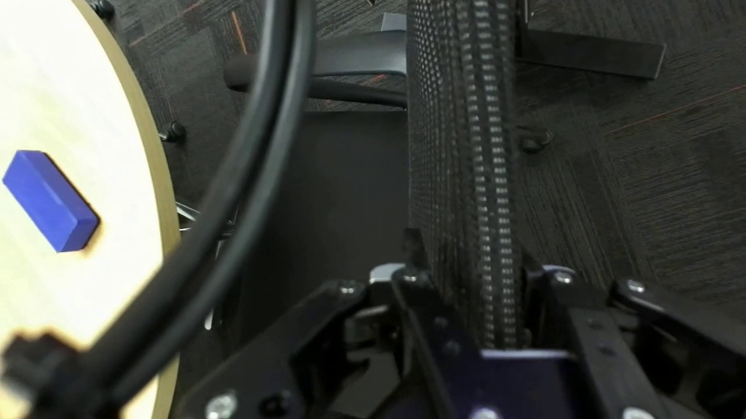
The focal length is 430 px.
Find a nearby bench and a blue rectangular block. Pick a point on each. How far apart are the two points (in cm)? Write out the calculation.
Nearby bench: pixel (105, 117), depth ≈ 46.6 cm
Blue rectangular block: pixel (51, 200), depth ≈ 46.7 cm
Difference in the image plane ≈ 10.9 cm
Depth difference = 46.7 - 46.6 = 0.1 cm
Straight-line distance = sqrt(difference in the image plane^2 + depth difference^2) = sqrt(10.9^2 + 0.1^2) = 10.9 cm
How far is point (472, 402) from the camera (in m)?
0.072
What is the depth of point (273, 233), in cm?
69.8
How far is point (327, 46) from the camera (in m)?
0.485
